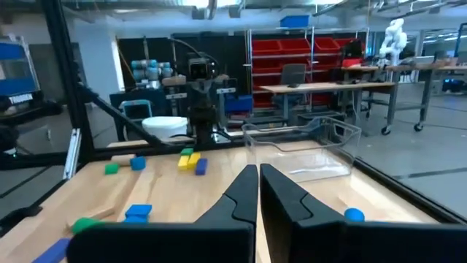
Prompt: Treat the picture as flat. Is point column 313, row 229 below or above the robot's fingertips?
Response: below

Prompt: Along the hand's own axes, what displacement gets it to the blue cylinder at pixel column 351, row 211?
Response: right by 172 mm, down by 193 mm, forward by 210 mm

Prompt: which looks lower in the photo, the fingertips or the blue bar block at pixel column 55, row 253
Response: the blue bar block at pixel column 55, row 253

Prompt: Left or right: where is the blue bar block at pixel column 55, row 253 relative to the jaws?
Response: left

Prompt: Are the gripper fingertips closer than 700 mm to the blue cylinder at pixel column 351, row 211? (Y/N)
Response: Y

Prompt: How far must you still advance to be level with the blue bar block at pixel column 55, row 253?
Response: 160 mm

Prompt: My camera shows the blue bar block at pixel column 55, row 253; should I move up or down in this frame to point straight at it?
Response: down

